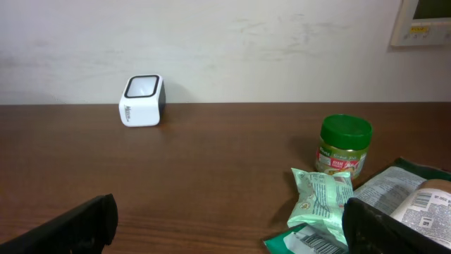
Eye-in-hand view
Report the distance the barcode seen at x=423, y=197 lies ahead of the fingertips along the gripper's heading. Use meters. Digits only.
0.123
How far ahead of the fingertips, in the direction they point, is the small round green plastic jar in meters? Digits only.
0.212
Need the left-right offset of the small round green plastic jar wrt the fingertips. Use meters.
right by 0.169
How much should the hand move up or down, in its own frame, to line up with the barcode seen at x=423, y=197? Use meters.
down by 0.102
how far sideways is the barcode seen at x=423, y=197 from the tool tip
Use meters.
right by 0.218
